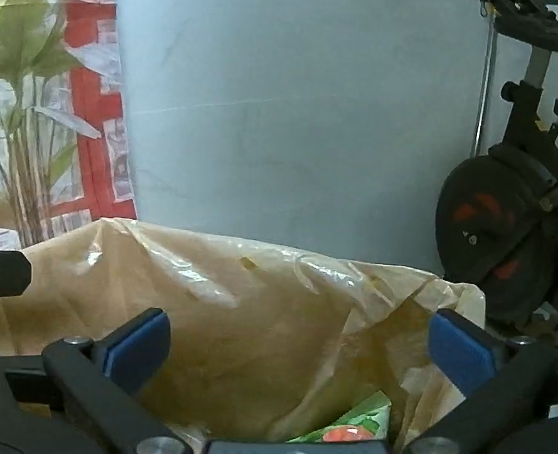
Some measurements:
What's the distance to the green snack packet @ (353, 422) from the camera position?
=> 28.1 cm
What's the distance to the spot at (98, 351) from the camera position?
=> 9.5 cm
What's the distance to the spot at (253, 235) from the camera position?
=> 125.7 cm
